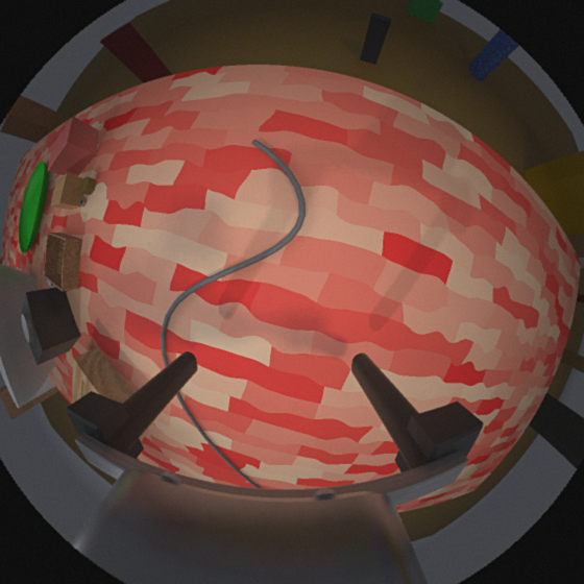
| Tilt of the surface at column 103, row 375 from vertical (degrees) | 0° |
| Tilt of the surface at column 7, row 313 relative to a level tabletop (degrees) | 81° |
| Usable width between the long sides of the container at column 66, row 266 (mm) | 51 mm |
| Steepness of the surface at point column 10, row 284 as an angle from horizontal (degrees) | 77° |
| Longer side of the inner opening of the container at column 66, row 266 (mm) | 65 mm |
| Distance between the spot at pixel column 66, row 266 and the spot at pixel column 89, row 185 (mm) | 87 mm |
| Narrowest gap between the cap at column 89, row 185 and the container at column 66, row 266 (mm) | 48 mm |
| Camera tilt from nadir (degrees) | 8° |
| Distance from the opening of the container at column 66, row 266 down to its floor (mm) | 22 mm |
